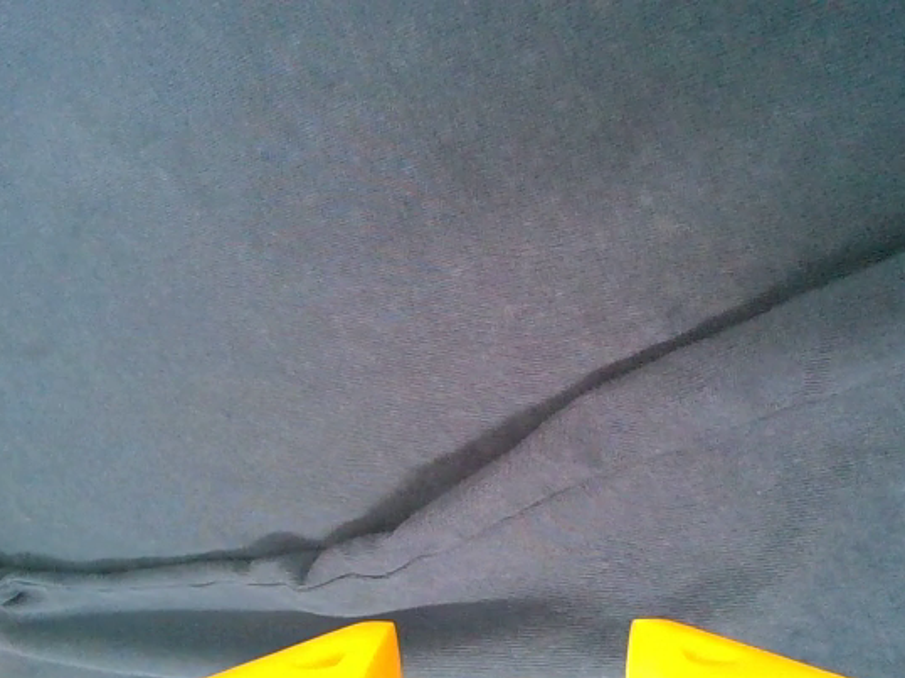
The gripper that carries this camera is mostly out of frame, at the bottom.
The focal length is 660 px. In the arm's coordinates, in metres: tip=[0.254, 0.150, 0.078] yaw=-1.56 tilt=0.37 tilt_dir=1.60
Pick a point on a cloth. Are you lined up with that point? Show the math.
Cloth: pixel (505, 328)
Going straight down, the gripper lands at: (619, 432)
Offset right in the picture ≈ -0.028 m
Offset up in the picture ≈ 0.022 m
Picture right, in the arm's axes = (cos(yaw), sin(yaw)) = (cos(-1.56), sin(-1.56)) = (0.011, -1.000)
Picture up, in the arm's axes = (-sin(yaw), cos(yaw)) = (1.000, 0.011)
Move = offset right × picture right + offset up × picture up = -0.028 × (0.011, -1.000) + 0.022 × (1.000, 0.011) = (0.022, 0.028) m
Target = tip + move = (0.254, 0.150) + (0.022, 0.028) = (0.276, 0.178) m
Distance to move = √(0.022² + 0.028²) = 0.036 m
Lined up (within 0.02 m)? 0.036 ≥ 0.02, so no
